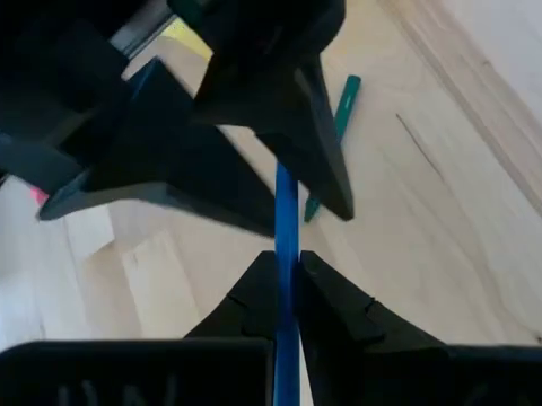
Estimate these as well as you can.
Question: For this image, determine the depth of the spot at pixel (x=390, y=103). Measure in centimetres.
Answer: 20.6 centimetres

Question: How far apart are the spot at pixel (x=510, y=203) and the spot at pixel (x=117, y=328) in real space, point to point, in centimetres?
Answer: 25.2 centimetres

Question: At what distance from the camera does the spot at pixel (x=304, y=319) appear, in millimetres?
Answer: 90 millimetres

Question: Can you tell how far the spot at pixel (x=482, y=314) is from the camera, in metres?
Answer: 0.172 metres

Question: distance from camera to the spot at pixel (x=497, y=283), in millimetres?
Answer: 172 millimetres

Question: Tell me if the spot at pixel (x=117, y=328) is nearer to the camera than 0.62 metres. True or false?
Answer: true

